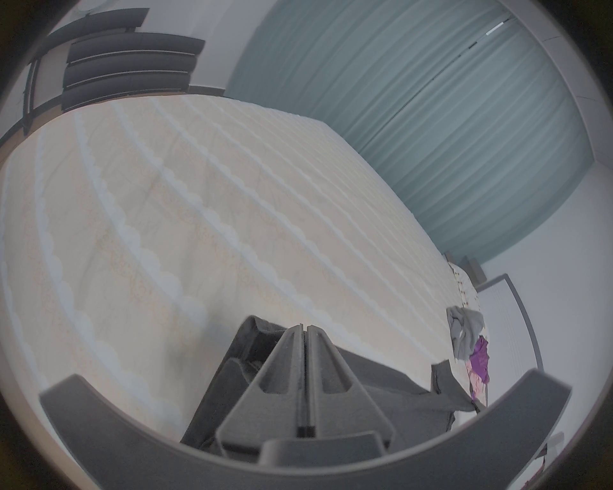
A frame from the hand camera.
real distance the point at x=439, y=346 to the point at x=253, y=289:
50.5 centimetres
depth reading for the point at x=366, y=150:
120.4 centimetres
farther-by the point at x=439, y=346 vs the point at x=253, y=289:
17.4 centimetres
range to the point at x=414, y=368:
22.9 centimetres
